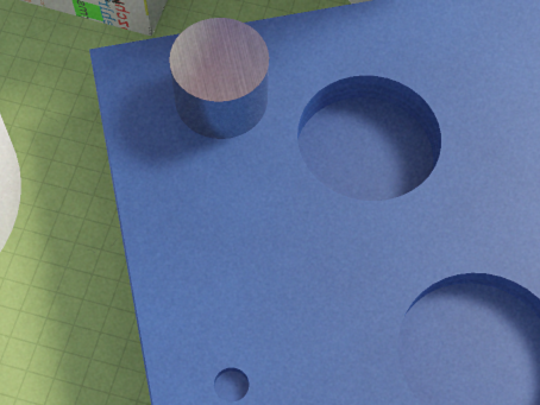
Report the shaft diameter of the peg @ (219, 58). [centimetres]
2.8
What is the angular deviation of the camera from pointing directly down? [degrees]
26
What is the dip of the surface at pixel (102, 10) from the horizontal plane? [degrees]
90
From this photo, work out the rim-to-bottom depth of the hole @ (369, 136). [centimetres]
1.2
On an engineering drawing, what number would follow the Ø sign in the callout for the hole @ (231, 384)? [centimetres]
0.9
